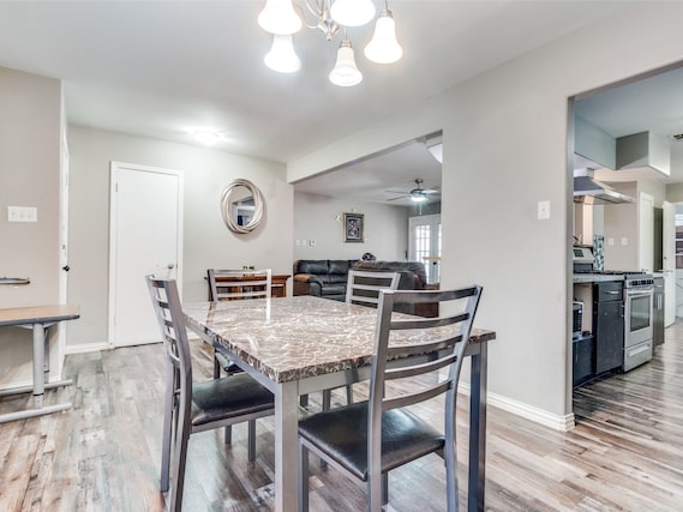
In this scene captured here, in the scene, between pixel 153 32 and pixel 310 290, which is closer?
pixel 153 32

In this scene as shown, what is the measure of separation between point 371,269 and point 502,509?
3.66m

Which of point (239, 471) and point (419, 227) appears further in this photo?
point (419, 227)

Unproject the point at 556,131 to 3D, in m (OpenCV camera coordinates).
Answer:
(1.31, -0.76, 2.20)

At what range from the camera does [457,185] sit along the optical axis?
2833 millimetres

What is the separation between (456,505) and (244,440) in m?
1.30

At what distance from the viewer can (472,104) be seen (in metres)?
2.70

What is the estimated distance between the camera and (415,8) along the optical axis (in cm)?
196

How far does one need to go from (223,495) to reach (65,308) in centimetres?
200

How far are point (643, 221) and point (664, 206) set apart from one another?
85 cm

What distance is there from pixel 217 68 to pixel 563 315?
111 inches

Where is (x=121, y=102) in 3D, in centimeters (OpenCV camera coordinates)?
(-192, -134, 331)

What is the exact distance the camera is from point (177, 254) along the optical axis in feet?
14.5

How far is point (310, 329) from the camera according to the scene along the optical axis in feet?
4.61

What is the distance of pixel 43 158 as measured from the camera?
113 inches

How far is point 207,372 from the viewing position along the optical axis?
3.17m

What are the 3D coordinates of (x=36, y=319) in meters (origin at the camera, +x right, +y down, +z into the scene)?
(-1.90, 0.40, 2.38)

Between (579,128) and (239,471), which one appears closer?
(239,471)

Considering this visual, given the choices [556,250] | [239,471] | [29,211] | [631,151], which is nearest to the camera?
[239,471]

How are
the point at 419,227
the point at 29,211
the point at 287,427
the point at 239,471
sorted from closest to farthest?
the point at 287,427 < the point at 239,471 < the point at 29,211 < the point at 419,227

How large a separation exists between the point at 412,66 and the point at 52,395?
136 inches

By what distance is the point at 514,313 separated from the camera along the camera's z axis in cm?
243

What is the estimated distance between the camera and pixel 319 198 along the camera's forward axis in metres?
8.08
